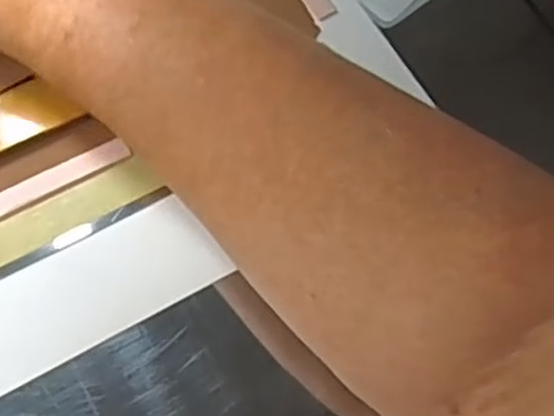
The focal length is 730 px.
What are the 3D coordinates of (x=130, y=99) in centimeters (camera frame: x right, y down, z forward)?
(-5.2, -3.8, 25.2)

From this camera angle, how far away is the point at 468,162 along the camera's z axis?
23.1 centimetres

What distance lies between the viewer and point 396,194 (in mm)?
227

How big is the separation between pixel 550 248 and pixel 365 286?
5.5cm

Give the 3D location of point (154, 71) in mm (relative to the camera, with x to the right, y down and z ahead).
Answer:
(-42, -47, 246)

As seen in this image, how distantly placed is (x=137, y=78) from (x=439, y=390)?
143 mm

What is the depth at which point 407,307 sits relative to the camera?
226 millimetres

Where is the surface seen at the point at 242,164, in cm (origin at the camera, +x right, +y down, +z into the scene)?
(-1.2, -1.5, 24.2)

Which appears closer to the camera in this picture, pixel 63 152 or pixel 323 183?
pixel 323 183

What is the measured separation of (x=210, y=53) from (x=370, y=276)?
0.091 metres

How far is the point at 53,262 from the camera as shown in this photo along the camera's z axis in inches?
11.02

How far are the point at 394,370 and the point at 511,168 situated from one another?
0.241 ft

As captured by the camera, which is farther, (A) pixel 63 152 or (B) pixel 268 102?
(A) pixel 63 152

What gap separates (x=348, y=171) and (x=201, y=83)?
5.8 centimetres

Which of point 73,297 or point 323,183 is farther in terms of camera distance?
point 73,297

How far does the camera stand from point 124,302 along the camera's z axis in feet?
0.922

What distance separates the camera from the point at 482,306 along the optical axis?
0.220 meters

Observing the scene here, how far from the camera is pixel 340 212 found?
23.2 centimetres

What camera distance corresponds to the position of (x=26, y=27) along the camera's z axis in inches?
10.07

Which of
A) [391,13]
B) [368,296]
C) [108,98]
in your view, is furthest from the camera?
[391,13]

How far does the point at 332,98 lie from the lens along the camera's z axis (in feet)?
0.793

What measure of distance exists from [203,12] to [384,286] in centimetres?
11.2

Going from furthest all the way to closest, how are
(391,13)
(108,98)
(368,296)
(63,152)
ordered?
(391,13), (63,152), (108,98), (368,296)
